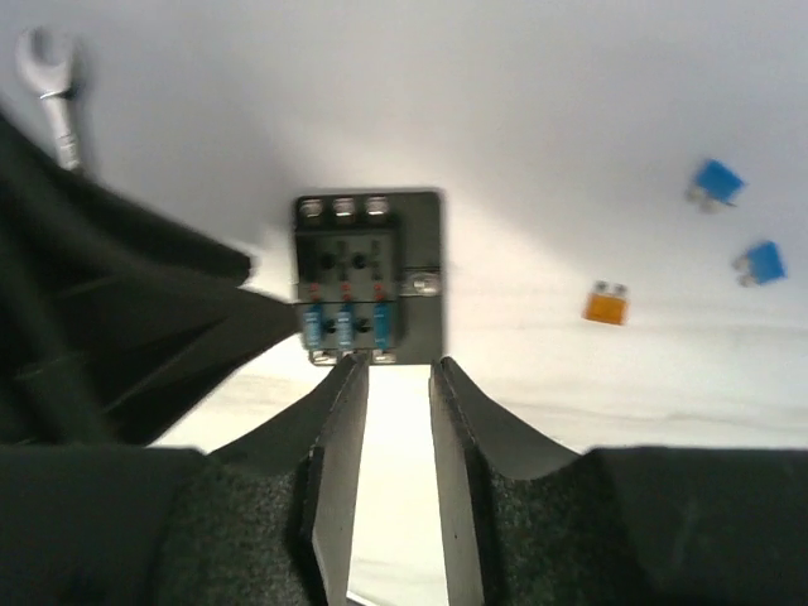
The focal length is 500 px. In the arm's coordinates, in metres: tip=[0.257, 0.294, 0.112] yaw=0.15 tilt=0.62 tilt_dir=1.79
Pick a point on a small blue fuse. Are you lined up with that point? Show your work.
Small blue fuse: pixel (380, 312)
Where the gripper would land if lowered vertically: (406, 293)
Offset right in the image ≈ -0.011 m
Offset up in the image ≈ -0.005 m
Image right, in the arm's axes = (cos(yaw), sin(yaw)) = (cos(0.15), sin(0.15)) = (0.989, 0.149)
Image up, in the arm's axes = (-sin(yaw), cos(yaw)) = (-0.149, 0.989)
Move = offset right * image right + offset up * image up = -0.011 * (0.989, 0.149) + (-0.005) * (-0.149, 0.989) = (-0.010, -0.007) m
Target = tip + move = (0.257, 0.294) + (-0.010, -0.007) = (0.247, 0.287) m
Distance to move = sqrt((-0.010)^2 + (-0.007)^2) = 0.012 m
Lined up (within 0.02 m)? 0.012 < 0.02, so yes
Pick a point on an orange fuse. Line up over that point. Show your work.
Orange fuse: pixel (607, 303)
Where the gripper would land if lowered vertically: (406, 293)
Offset right in the image ≈ 0.099 m
Offset up in the image ≈ -0.007 m
Image right, in the arm's axes = (cos(yaw), sin(yaw)) = (cos(0.15), sin(0.15)) = (0.989, 0.149)
Image up, in the arm's axes = (-sin(yaw), cos(yaw)) = (-0.149, 0.989)
Move = offset right * image right + offset up * image up = 0.099 * (0.989, 0.149) + (-0.007) * (-0.149, 0.989) = (0.099, 0.008) m
Target = tip + move = (0.257, 0.294) + (0.099, 0.008) = (0.356, 0.302) m
Distance to move = sqrt(0.099^2 + 0.008^2) = 0.099 m
Already lined up (within 0.02 m)? 0.099 >= 0.02, so no
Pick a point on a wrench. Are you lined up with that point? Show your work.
Wrench: pixel (48, 81)
Where the gripper would land if lowered vertically: (406, 293)
Offset right in the image ≈ -0.162 m
Offset up in the image ≈ 0.097 m
Image right, in the arm's axes = (cos(yaw), sin(yaw)) = (cos(0.15), sin(0.15)) = (0.989, 0.149)
Image up, in the arm's axes = (-sin(yaw), cos(yaw)) = (-0.149, 0.989)
Move = offset right * image right + offset up * image up = -0.162 * (0.989, 0.149) + 0.097 * (-0.149, 0.989) = (-0.175, 0.072) m
Target = tip + move = (0.257, 0.294) + (-0.175, 0.072) = (0.082, 0.366) m
Distance to move = sqrt((-0.175)^2 + 0.072^2) = 0.189 m
Lined up (within 0.02 m)? 0.189 >= 0.02, so no
